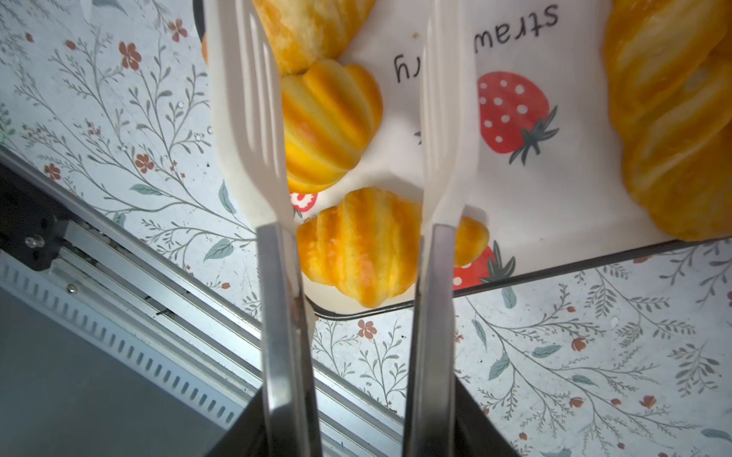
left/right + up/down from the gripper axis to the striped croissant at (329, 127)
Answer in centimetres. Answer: Move 1.8 cm left and 6.6 cm up.
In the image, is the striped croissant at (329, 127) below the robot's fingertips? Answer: No.
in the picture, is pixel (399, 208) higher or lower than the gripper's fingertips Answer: In the picture, pixel (399, 208) appears higher than the gripper's fingertips.
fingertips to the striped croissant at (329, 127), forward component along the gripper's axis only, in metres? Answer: Close to 0.098 m.
